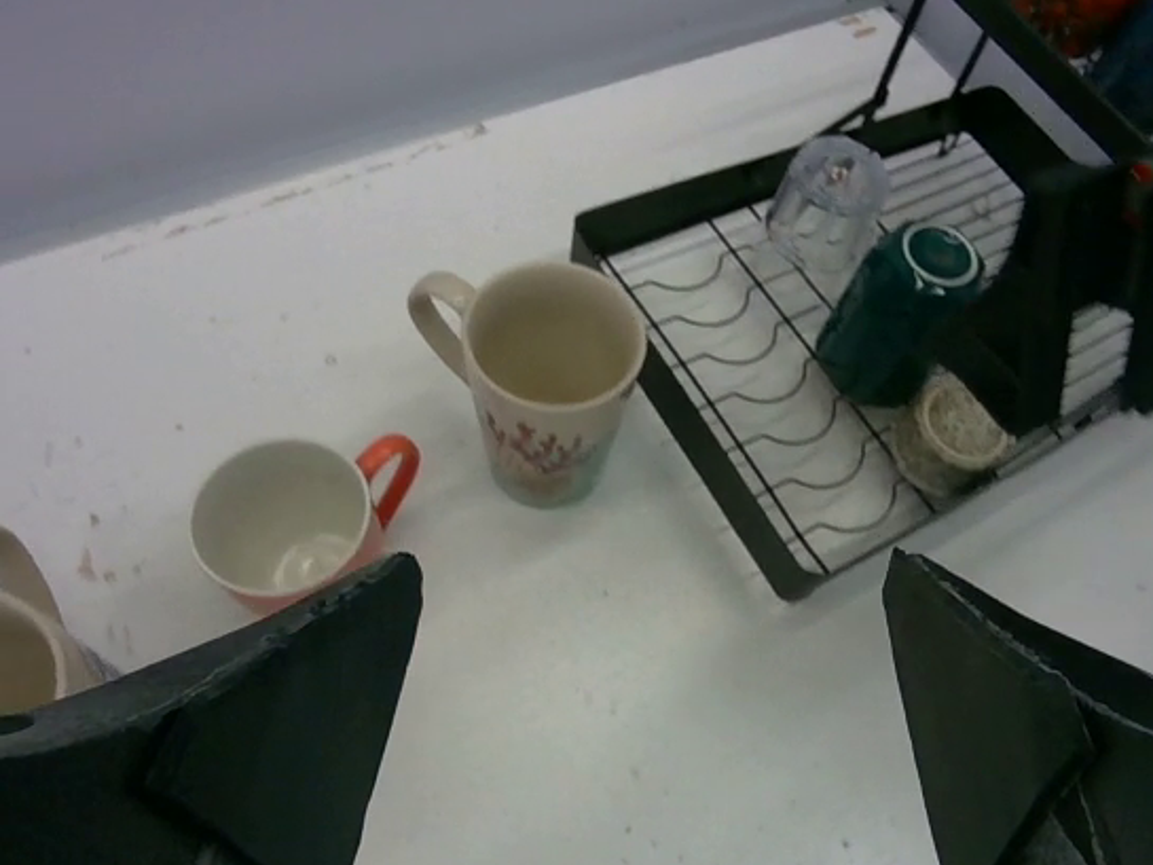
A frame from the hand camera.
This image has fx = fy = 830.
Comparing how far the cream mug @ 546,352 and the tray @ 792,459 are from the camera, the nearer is the cream mug.
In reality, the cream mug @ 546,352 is 9.6cm wide.
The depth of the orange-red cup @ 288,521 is 43.2cm.
